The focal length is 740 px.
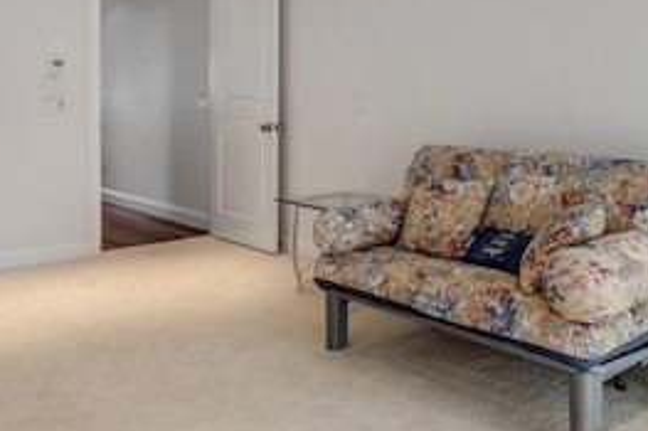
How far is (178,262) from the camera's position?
5205mm

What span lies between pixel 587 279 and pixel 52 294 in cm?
320

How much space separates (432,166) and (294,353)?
3.55ft

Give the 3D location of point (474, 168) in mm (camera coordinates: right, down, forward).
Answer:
(713, -226, 3452)

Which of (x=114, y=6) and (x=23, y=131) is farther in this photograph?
(x=114, y=6)

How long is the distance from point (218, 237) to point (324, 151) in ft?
4.58

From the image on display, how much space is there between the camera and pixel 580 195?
2988 millimetres

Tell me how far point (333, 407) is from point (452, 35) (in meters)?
2.05

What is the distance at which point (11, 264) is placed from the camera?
202 inches

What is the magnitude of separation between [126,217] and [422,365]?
443 cm

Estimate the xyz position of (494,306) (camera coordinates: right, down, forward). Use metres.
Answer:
(0.60, 0.31, 2.63)

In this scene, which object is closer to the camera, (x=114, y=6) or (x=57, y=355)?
(x=57, y=355)

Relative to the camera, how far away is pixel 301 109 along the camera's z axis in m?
5.08

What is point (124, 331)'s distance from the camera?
150 inches

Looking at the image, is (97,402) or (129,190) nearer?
(97,402)

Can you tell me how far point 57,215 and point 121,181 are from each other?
2.52m

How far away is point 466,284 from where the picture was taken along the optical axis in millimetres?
2774

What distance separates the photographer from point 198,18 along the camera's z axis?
636cm

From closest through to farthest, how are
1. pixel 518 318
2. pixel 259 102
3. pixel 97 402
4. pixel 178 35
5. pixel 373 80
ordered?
pixel 518 318 < pixel 97 402 < pixel 373 80 < pixel 259 102 < pixel 178 35

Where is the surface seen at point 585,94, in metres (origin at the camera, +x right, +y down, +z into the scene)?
(1.20, -0.55, 3.28)

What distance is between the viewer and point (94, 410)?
116 inches

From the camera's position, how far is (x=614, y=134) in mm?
3187

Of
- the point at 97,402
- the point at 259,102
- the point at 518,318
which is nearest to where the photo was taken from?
the point at 518,318
